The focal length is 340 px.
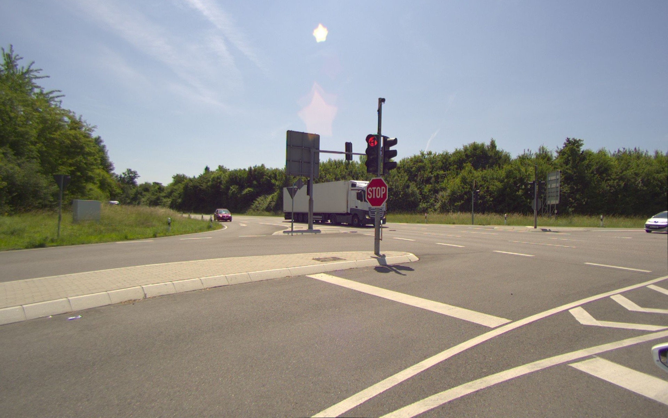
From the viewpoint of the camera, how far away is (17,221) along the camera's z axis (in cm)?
1586

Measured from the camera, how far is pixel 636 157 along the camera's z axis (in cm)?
4657

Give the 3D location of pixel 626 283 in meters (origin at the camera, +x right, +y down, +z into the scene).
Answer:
(6.05, 1.45, 7.16)

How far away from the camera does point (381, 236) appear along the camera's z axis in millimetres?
17365

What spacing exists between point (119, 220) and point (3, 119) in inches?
322

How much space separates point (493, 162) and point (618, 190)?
55.1 feet

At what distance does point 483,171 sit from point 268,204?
42.6 meters

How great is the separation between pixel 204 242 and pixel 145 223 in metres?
10.6

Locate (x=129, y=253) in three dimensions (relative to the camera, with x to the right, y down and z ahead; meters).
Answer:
(-6.59, 1.26, 10.89)

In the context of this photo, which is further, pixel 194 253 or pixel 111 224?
pixel 111 224

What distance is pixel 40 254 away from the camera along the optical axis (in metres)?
10.3

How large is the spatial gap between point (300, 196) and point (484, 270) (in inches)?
1216

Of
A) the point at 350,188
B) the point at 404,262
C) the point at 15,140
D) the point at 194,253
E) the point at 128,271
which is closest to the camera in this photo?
the point at 128,271

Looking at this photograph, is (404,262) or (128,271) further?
(404,262)

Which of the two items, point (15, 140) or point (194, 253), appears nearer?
point (194, 253)

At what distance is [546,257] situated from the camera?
35.5 ft

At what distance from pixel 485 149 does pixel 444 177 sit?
9691 mm

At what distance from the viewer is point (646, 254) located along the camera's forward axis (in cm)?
1139

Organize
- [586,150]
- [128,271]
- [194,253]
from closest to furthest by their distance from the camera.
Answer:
1. [128,271]
2. [194,253]
3. [586,150]

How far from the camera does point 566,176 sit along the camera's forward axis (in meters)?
49.3

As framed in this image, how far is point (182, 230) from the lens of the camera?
70.4 feet

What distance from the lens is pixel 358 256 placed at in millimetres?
9682

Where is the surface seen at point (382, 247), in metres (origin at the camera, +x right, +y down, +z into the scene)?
(1.78, 1.31, 13.13)
